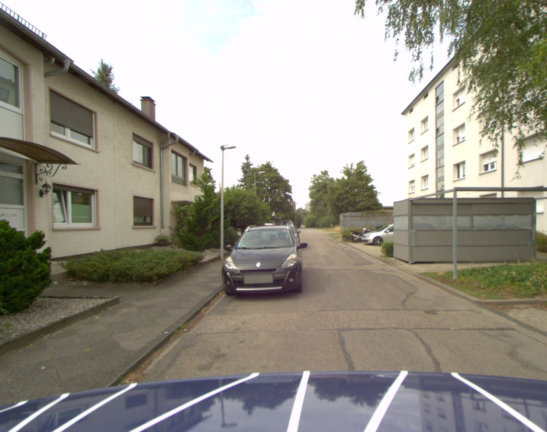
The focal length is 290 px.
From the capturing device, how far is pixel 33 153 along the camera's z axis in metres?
7.09

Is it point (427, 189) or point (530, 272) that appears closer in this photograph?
point (530, 272)

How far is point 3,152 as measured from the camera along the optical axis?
23.7 feet

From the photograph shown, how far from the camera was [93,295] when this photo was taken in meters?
6.76

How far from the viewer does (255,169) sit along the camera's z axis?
157ft

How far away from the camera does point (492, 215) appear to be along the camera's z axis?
912 centimetres

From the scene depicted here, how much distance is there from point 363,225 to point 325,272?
17.1 meters

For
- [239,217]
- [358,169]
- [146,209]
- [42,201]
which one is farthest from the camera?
[358,169]

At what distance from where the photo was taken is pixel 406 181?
103ft

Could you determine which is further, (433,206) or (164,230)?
(164,230)

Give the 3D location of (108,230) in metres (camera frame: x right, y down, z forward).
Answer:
(-6.08, 0.57, 11.72)

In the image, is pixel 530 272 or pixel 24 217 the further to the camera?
pixel 24 217

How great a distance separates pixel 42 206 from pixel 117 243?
4297 mm

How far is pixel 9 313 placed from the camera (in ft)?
14.0

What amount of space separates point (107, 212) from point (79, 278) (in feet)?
18.1

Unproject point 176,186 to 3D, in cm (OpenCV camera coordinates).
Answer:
(-512, -157, 1663)

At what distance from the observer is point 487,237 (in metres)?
9.11

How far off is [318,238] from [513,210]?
18806mm

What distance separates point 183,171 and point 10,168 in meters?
10.7

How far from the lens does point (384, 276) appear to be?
28.0 feet

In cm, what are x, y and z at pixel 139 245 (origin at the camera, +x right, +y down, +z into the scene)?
(-585, 136, 1382)

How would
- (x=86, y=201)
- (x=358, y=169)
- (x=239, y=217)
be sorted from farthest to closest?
(x=358, y=169), (x=239, y=217), (x=86, y=201)

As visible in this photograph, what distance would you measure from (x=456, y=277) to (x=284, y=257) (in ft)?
15.8
